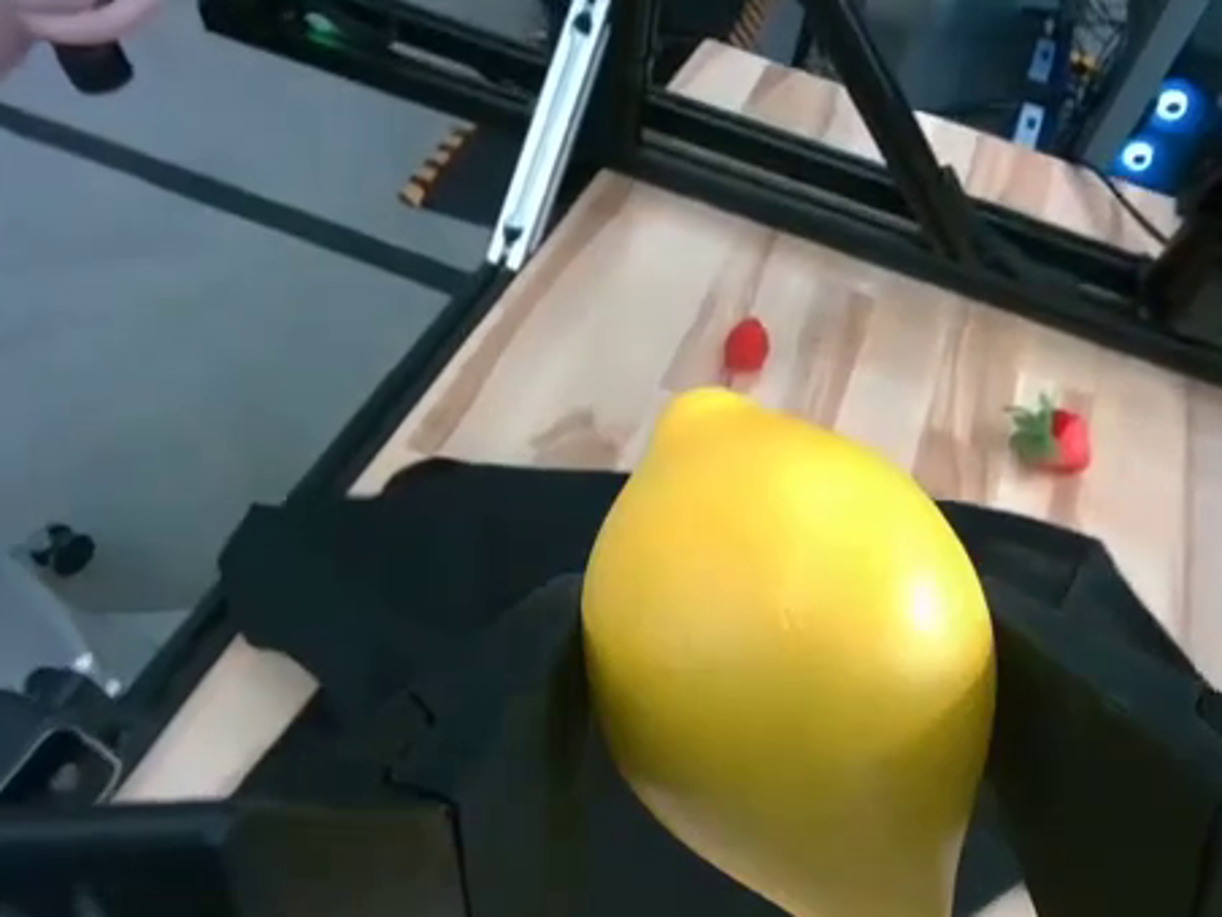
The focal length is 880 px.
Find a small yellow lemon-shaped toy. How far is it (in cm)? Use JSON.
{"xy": [782, 599], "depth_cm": 8.2}
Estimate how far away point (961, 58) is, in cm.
198.5
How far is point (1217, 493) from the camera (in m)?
0.459
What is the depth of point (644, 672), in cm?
8.6
